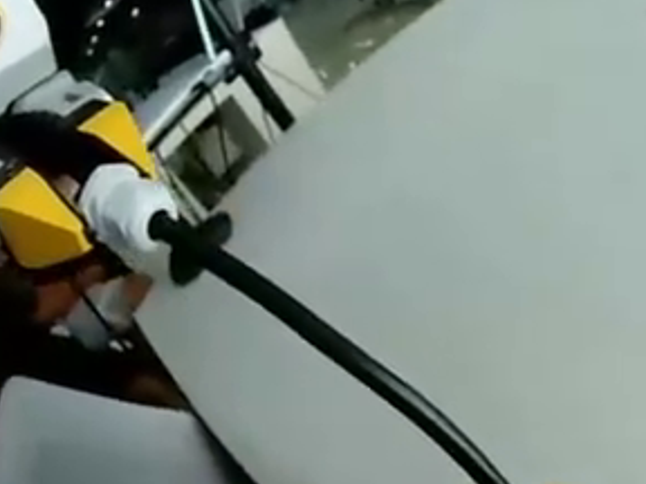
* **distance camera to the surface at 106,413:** 32.9 centimetres.
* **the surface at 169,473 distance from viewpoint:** 30.2 centimetres.
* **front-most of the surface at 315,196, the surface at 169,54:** The surface at 315,196.
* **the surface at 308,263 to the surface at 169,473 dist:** 20.8 centimetres.
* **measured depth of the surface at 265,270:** 44.7 centimetres.
